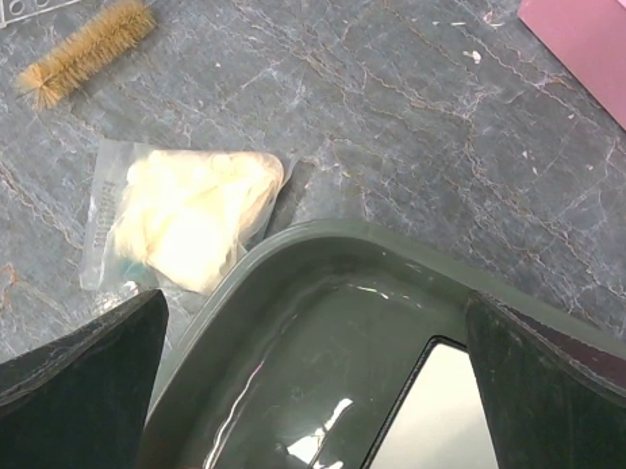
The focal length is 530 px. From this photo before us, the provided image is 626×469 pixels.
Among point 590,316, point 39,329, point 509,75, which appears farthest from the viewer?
point 39,329

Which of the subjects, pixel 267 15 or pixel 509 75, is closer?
pixel 509 75

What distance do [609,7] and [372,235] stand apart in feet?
0.480

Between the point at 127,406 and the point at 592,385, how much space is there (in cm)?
9.7

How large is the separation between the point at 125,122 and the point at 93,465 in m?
0.270

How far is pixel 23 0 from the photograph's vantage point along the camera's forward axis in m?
0.346

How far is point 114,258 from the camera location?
0.298 metres

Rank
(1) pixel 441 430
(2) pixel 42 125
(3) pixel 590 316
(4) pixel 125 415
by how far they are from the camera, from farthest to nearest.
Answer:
1. (2) pixel 42 125
2. (3) pixel 590 316
3. (1) pixel 441 430
4. (4) pixel 125 415

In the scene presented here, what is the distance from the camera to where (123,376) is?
0.390ft

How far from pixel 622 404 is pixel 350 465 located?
0.229 meters

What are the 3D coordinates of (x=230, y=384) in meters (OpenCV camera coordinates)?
(-0.045, 0.082, 0.290)

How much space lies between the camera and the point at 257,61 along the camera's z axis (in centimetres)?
32.6

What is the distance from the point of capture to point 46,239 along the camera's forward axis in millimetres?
332

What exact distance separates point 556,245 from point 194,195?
19.9 centimetres

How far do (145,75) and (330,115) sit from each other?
12.4cm

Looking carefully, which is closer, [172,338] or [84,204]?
[172,338]

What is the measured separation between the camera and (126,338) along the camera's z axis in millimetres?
121

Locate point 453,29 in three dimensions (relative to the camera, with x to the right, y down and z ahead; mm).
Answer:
(83, -121, 308)

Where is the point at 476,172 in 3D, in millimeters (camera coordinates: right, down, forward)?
(91, -35, 294)

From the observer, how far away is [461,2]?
12.21 inches

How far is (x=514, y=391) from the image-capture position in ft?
0.369

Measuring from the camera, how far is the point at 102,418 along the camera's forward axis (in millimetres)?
107
